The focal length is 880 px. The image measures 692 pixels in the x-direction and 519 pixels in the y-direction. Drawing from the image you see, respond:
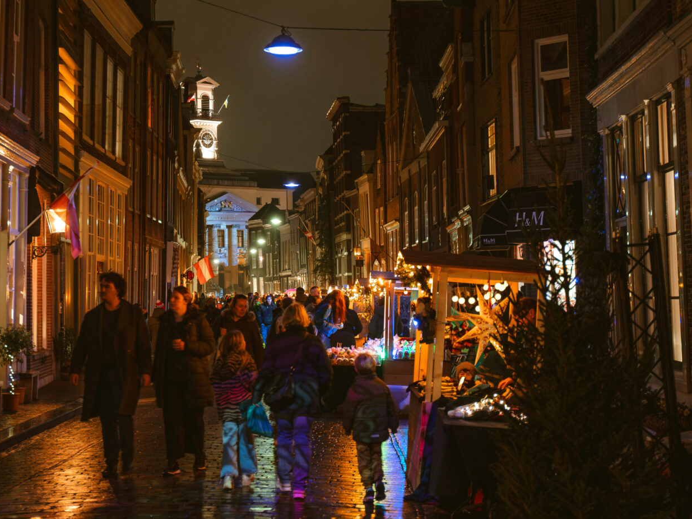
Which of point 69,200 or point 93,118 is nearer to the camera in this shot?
point 69,200

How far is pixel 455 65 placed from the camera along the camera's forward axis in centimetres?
2765

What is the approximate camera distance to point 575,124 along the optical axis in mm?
18048

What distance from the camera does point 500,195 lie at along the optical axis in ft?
70.2

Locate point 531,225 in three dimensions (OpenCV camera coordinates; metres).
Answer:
(1.14, -0.21, 5.38)

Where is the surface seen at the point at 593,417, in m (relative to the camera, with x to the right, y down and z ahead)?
(1.32, 0.84, 4.67)

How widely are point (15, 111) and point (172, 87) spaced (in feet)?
86.0

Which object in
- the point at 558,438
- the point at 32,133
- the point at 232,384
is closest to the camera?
the point at 558,438

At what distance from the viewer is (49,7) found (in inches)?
720

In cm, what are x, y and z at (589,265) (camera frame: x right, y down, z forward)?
(141, 3, 508)

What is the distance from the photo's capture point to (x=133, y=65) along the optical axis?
29.9m

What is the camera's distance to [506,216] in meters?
19.6

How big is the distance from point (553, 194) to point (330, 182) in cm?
6709

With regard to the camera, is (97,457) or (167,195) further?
(167,195)

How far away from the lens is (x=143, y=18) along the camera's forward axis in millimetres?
31100

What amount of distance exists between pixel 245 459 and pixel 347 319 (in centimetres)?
685

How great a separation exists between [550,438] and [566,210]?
1.28 meters

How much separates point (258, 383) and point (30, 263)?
10.3 metres

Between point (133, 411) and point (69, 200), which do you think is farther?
point (69, 200)

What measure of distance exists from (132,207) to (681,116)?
72.8ft

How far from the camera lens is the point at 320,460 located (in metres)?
9.66

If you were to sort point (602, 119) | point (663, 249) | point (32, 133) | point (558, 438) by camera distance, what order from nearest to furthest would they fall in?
point (558, 438) < point (663, 249) < point (602, 119) < point (32, 133)

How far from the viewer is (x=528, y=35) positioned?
1881cm
